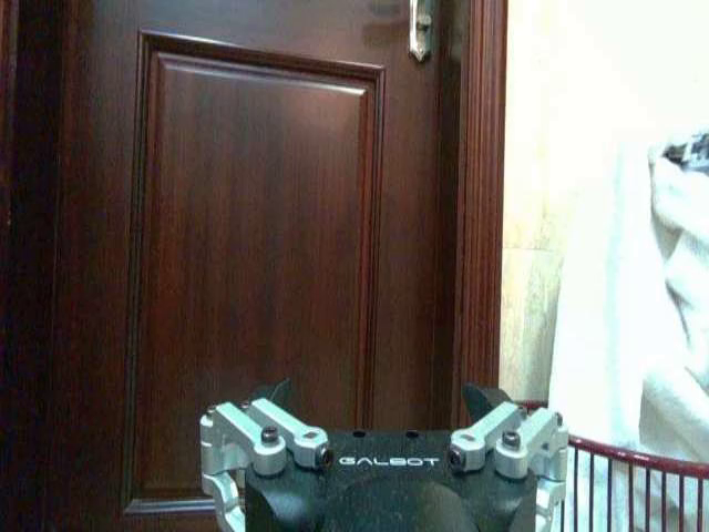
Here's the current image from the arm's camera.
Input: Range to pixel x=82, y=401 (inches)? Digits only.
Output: 23.5
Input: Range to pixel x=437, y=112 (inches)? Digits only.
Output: 28.1
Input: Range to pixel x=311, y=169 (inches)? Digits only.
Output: 26.6
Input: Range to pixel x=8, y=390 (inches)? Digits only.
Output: 20.0
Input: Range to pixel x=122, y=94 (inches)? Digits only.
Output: 24.2
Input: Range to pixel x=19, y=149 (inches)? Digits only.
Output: 20.3
